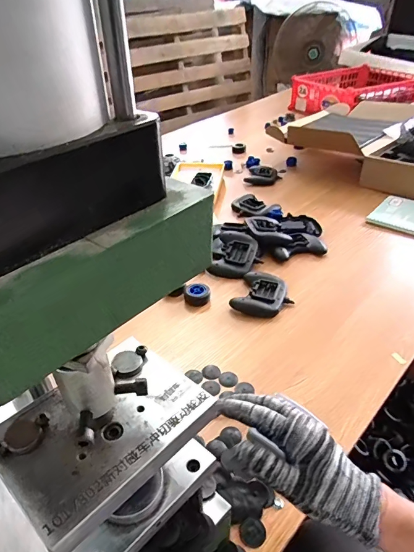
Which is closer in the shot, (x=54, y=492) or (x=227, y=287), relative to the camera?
(x=54, y=492)

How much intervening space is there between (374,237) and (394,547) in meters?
0.869

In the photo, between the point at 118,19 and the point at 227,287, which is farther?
the point at 227,287

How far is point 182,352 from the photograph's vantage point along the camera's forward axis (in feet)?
2.255

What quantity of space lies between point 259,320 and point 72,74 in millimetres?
647

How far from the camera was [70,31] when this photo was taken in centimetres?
12.9

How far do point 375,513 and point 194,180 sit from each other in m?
1.120

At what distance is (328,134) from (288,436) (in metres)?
1.216

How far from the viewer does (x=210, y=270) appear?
0.880 m

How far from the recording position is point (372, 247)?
40.33 inches

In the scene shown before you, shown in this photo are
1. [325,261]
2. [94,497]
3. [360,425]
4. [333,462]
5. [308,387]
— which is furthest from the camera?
[325,261]

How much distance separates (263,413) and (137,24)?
108.83 inches

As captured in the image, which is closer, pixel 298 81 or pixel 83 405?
pixel 83 405

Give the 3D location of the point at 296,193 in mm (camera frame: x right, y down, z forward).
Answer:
(303, -275, 1375)

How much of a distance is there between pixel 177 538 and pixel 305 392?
0.331 meters

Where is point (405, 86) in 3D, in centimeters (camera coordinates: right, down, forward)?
(101.4, -95.8, 216.4)

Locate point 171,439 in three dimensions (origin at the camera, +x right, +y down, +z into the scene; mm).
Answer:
(-24, 113, 256)

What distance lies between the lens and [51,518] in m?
0.205

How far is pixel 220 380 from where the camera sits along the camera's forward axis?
0.618 metres

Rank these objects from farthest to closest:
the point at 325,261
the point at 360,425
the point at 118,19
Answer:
1. the point at 325,261
2. the point at 360,425
3. the point at 118,19

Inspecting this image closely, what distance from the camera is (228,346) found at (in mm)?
688

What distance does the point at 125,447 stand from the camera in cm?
24.7

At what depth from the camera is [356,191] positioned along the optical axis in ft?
4.517
